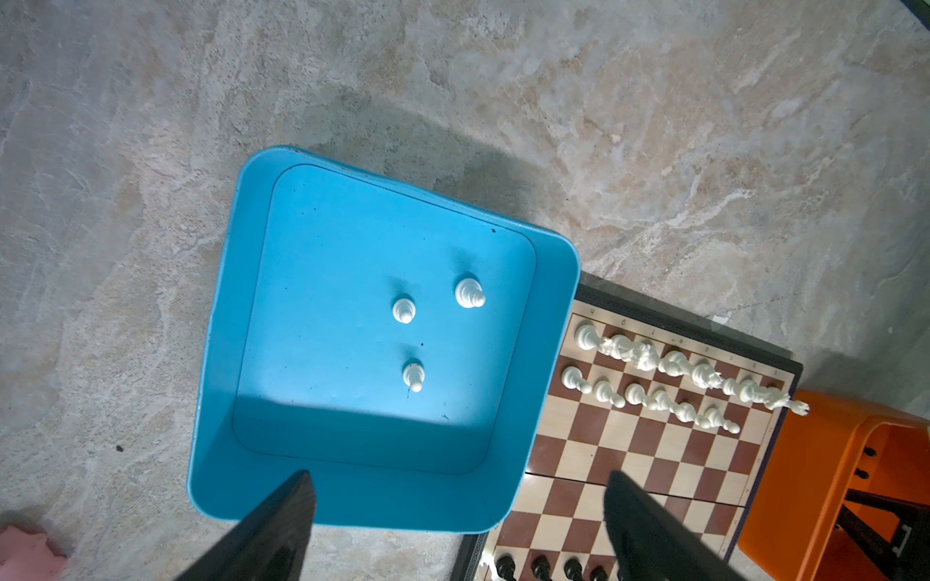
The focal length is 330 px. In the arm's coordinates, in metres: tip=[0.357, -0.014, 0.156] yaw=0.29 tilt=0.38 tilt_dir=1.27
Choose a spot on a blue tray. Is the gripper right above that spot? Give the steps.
Blue tray: pixel (340, 240)
Where the gripper would land: (410, 342)
Offset right in the picture ≈ -0.044 m
Offset up in the picture ≈ 0.066 m
Picture right, in the arm's axes = (cos(yaw), sin(yaw)) = (cos(0.29), sin(0.29)) = (0.958, 0.286)
Picture up, in the arm's axes = (-sin(yaw), cos(yaw)) = (-0.286, 0.958)
Move = offset right × picture right + offset up × picture up = -0.044 × (0.958, 0.286) + 0.066 × (-0.286, 0.958) = (-0.061, 0.051) m
Goal = tip + move = (0.357, -0.014) + (-0.061, 0.051) = (0.296, 0.037) m
Distance to move = √((-0.061)² + 0.051²) = 0.080 m
Lined up (within 0.02 m)? 0.080 ≥ 0.02, so no
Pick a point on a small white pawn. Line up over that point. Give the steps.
Small white pawn: pixel (470, 295)
Where the gripper would land: (410, 342)
Offset right in the picture ≈ 0.038 m
Offset up in the picture ≈ 0.033 m
Picture right, in the arm's axes = (cos(yaw), sin(yaw)) = (cos(0.29), sin(0.29)) = (0.958, 0.286)
Picture up, in the arm's axes = (-sin(yaw), cos(yaw)) = (-0.286, 0.958)
Move = offset right × picture right + offset up × picture up = 0.038 × (0.958, 0.286) + 0.033 × (-0.286, 0.958) = (0.027, 0.042) m
Goal = tip + move = (0.357, -0.014) + (0.027, 0.042) = (0.384, 0.028) m
Distance to move = √(0.027² + 0.042²) = 0.050 m
Lined up to begin with (within 0.02 m)? 0.050 ≥ 0.02, so no
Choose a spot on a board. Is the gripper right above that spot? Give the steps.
Board: pixel (699, 468)
Where the gripper would land: (410, 342)
Offset right in the picture ≈ 0.264 m
Offset up in the picture ≈ -0.128 m
Picture right, in the arm's axes = (cos(yaw), sin(yaw)) = (cos(0.29), sin(0.29)) = (0.958, 0.286)
Picture up, in the arm's axes = (-sin(yaw), cos(yaw)) = (-0.286, 0.958)
Move = offset right × picture right + offset up × picture up = 0.264 × (0.958, 0.286) + (-0.128) × (-0.286, 0.958) = (0.290, -0.047) m
Goal = tip + move = (0.357, -0.014) + (0.290, -0.047) = (0.647, -0.061) m
Distance to move = √(0.290² + (-0.047)²) = 0.294 m
Lined up (within 0.02 m)? 0.294 ≥ 0.02, so no
